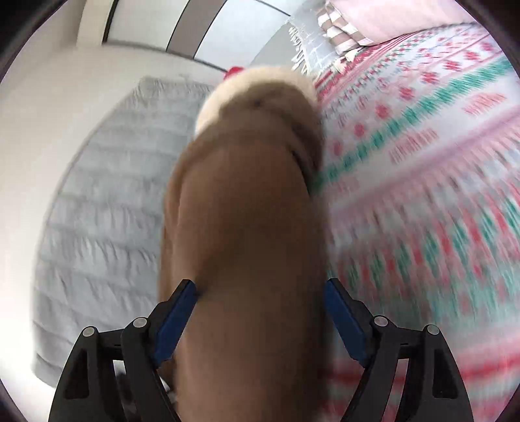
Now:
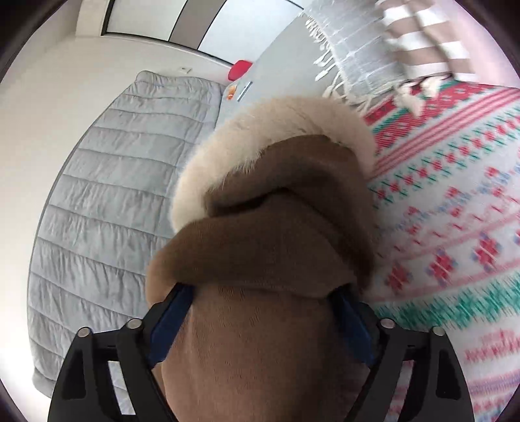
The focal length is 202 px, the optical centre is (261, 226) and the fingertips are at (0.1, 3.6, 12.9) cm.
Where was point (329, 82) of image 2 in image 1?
[299, 70]
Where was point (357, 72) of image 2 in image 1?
[315, 60]
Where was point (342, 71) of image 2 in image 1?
[307, 62]
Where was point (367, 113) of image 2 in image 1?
[317, 81]
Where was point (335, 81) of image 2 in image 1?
[302, 69]
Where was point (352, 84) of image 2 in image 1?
[312, 68]
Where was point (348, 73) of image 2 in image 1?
[311, 62]
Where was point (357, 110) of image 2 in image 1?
[312, 81]
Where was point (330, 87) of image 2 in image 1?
[299, 73]
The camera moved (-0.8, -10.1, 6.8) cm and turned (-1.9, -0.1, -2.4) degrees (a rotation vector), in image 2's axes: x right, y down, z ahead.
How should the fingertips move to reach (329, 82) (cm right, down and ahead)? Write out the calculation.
Same point in image 1: (299, 70)
Lens distortion: too large to triangulate
Depth: about 20.0 cm
Right of the camera: about 8.8 cm
Down from the camera: about -18.6 cm
Offset = (right, down, depth) - fingertips = (8.8, -18.6, 20.0) - (0.1, 3.6, 12.9) = (8.7, -22.2, 7.1) cm
Would closing now pinch that exact spot? no
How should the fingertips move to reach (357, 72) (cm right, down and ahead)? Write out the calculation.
Same point in image 1: (315, 60)
Lens distortion: too large to triangulate
Depth: about 15.6 cm
Right of the camera: about 10.7 cm
Down from the camera: about -17.2 cm
Offset = (right, down, depth) - fingertips = (10.7, -17.2, 15.6) - (0.1, 3.6, 12.9) = (10.6, -20.8, 2.7) cm
Would closing now pinch that exact spot? no
